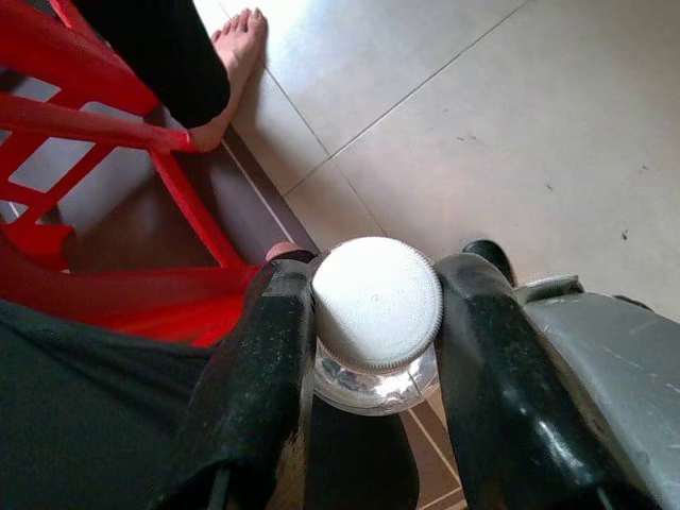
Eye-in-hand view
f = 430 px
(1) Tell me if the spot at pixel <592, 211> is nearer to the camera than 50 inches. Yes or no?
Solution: Yes.
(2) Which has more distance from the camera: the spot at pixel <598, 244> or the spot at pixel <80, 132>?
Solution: That's the spot at pixel <598, 244>.
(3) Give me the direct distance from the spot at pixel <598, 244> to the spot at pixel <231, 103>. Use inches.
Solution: The distance is about 23.3 inches.
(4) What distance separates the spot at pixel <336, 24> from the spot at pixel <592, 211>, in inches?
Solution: 18.6 inches or so.
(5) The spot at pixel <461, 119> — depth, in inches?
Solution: 25.1 inches, roughly.
